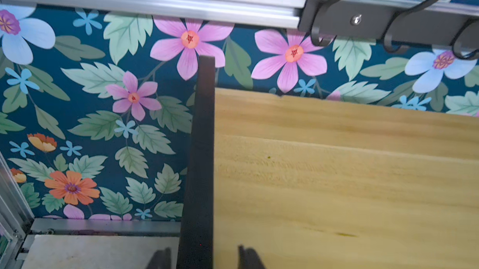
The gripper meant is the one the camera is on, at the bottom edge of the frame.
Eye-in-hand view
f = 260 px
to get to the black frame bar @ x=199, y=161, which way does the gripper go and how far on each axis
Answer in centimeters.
left by 0.5, up by 1.2 and forward by 4.1
